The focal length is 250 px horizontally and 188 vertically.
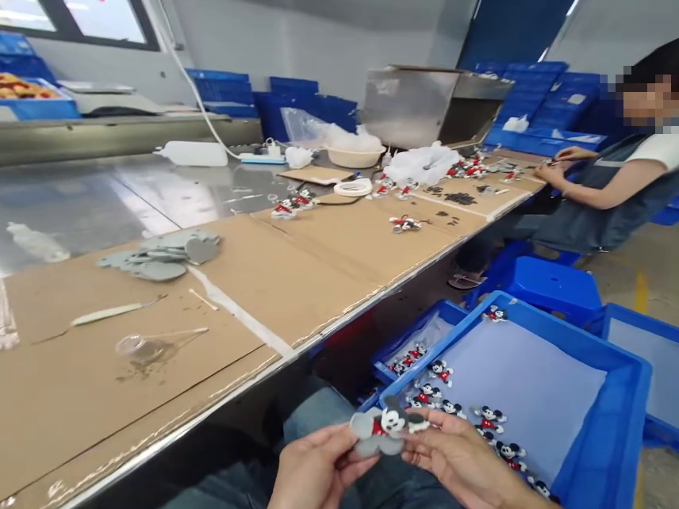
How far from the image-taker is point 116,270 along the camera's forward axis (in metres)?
0.438

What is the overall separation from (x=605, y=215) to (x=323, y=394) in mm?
1207

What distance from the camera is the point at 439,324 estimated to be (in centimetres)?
86.1

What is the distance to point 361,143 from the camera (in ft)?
3.167

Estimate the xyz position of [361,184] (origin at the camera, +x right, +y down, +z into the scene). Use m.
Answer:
(0.072, -0.286, 0.789)

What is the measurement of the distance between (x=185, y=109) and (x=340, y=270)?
133.3cm

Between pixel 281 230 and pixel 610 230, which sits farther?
pixel 610 230

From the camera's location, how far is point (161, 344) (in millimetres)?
309

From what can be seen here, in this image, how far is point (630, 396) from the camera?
0.519m

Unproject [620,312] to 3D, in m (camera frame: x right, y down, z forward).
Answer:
(1.231, 0.336, 0.978)

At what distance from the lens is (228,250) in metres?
0.487

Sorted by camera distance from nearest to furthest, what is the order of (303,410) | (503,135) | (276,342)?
1. (276,342)
2. (303,410)
3. (503,135)

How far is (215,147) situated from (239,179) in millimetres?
170

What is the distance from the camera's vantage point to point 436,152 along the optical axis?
892mm

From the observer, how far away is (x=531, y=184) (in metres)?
0.929

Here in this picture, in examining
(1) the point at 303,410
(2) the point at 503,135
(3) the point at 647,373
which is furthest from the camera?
(2) the point at 503,135

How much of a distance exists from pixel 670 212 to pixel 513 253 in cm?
101.6

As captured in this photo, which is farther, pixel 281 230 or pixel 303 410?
pixel 281 230

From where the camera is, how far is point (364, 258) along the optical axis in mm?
487

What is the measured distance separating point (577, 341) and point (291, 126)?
1.361 metres

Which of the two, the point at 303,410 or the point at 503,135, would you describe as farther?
the point at 503,135

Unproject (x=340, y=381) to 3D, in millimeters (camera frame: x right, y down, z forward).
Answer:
(7, 667, 930)

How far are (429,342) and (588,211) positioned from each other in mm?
896
